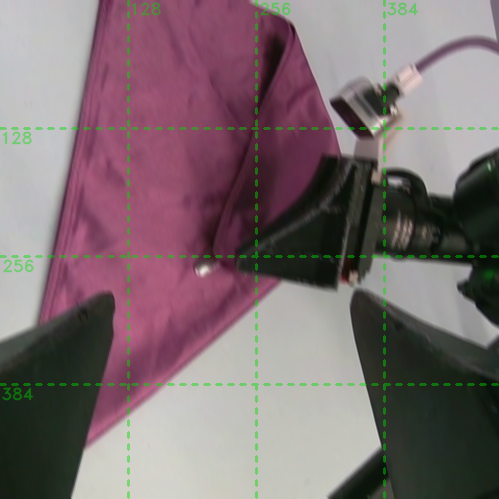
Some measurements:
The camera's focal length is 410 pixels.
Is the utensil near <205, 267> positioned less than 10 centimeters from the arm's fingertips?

No.

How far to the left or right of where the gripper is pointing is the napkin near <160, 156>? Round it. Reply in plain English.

The arm's lateral step to align the jaws with the napkin near <160, 156> is 6 centimeters left.

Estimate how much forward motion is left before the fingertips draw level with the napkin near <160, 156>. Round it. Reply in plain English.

The forward distance from the fingertips along the gripper's axis to the napkin near <160, 156> is 20 centimeters.

